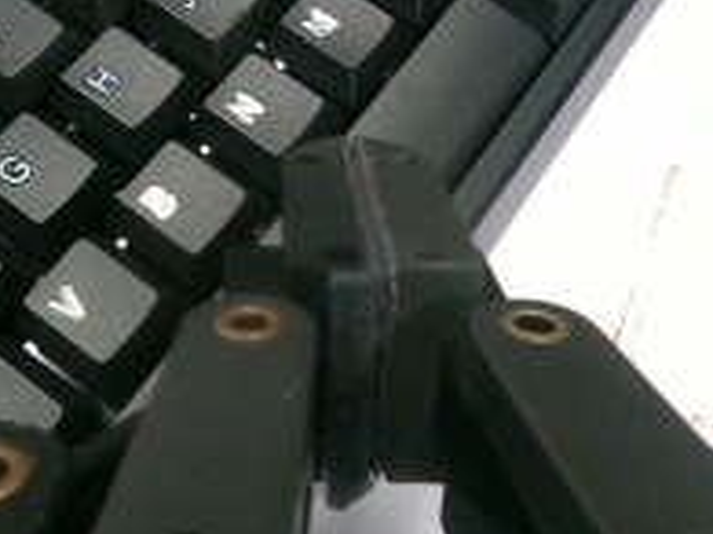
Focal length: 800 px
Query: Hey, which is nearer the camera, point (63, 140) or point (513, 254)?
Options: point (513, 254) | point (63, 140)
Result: point (63, 140)
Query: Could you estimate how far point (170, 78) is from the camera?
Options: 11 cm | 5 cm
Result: 11 cm
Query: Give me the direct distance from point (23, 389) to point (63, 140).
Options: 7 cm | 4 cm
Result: 4 cm
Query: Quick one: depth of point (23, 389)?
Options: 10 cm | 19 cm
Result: 10 cm
